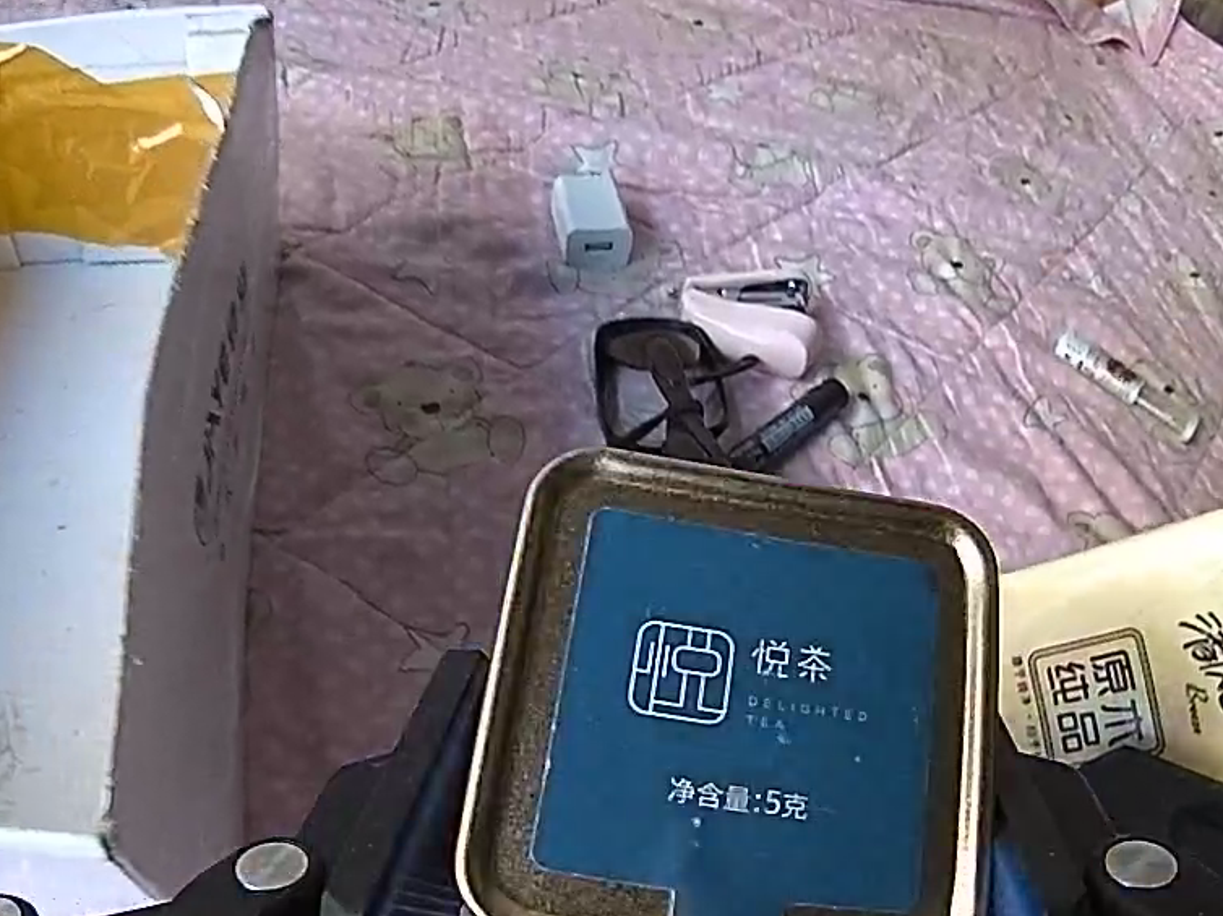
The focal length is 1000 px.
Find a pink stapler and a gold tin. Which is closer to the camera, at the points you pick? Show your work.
Pink stapler: pixel (753, 315), depth ≈ 40.9 cm
Gold tin: pixel (537, 907), depth ≈ 7.5 cm
Comparison: 7.5 < 40.9
Answer: gold tin
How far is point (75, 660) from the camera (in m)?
0.26
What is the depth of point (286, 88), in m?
0.49
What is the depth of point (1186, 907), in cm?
6.9
